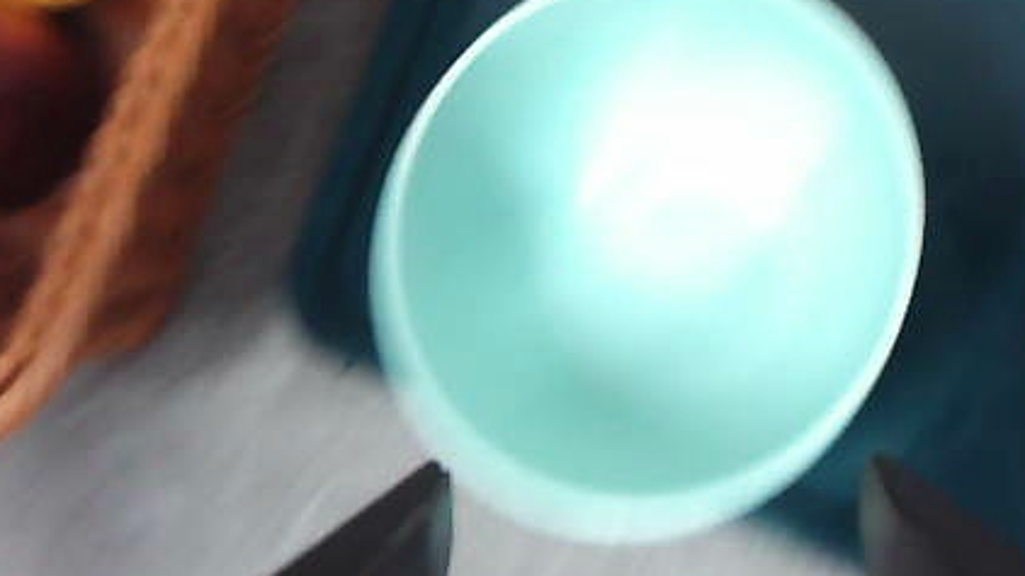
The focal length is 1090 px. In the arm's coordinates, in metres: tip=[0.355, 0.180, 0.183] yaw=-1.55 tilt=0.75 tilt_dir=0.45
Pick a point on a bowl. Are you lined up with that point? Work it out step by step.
Bowl: at (647, 239)
Spot straight below the gripper: (881, 539)
Offset right in the image ≈ -0.054 m
Offset up in the image ≈ 0.075 m
Image right, in the arm's axes = (cos(yaw), sin(yaw)) = (cos(-1.55), sin(-1.55)) = (0.021, -1.000)
Image up, in the arm's axes = (-sin(yaw), cos(yaw)) = (1.000, 0.021)
Move = offset right · image right + offset up · image up = -0.054 · (0.021, -1.000) + 0.075 · (1.000, 0.021) = (0.074, 0.056) m
Target = tip + move = (0.355, 0.180) + (0.074, 0.056) = (0.429, 0.236) m
Distance to move = √(0.074² + 0.056²) = 0.093 m
Lined up (within 0.02 m)? 0.093 ≥ 0.02, so no
